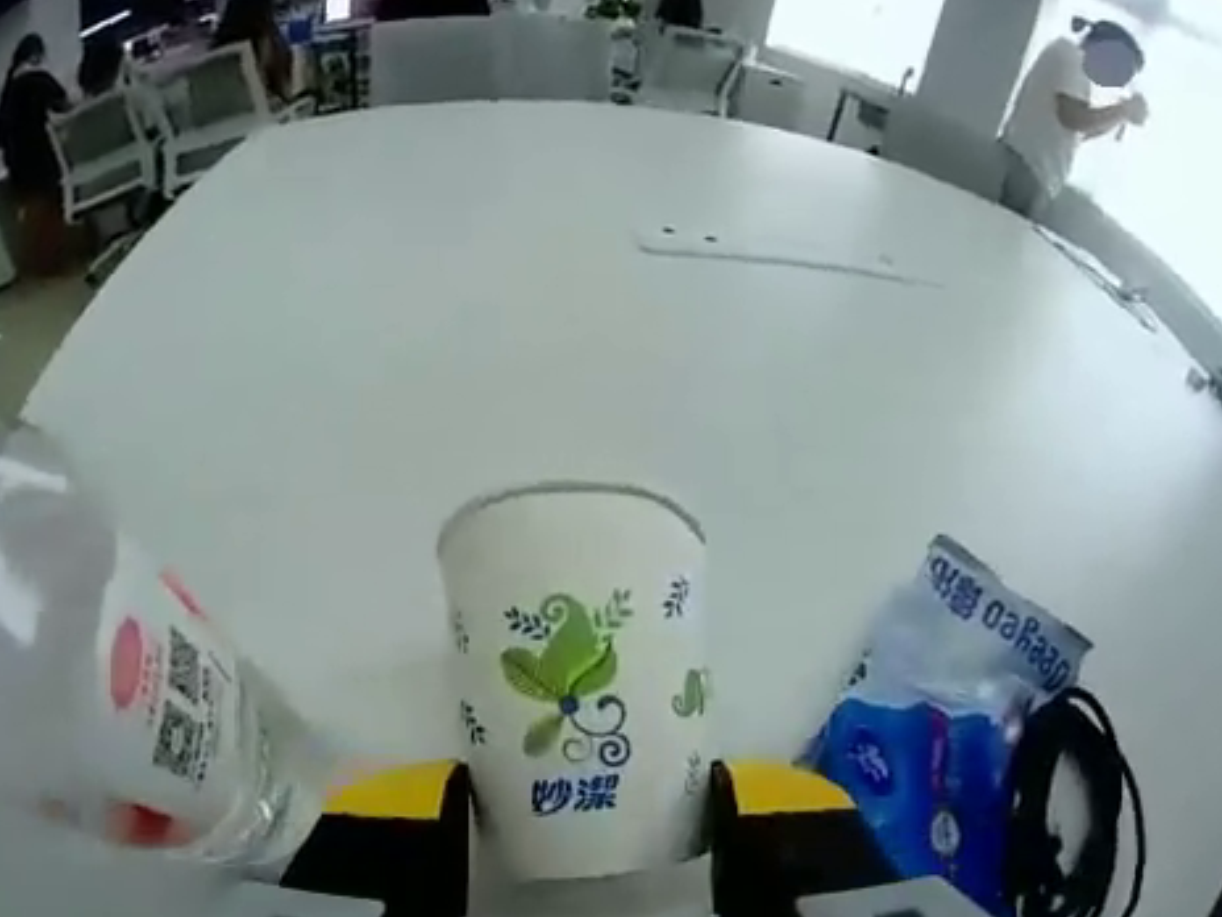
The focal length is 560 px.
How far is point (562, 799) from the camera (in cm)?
9.2
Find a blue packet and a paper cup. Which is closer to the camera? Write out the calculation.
Blue packet: pixel (962, 657), depth ≈ 17.5 cm
Paper cup: pixel (570, 578), depth ≈ 10.5 cm
Comparison: 10.5 < 17.5
Closer: paper cup
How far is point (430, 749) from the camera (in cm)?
15.3
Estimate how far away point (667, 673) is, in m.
0.10
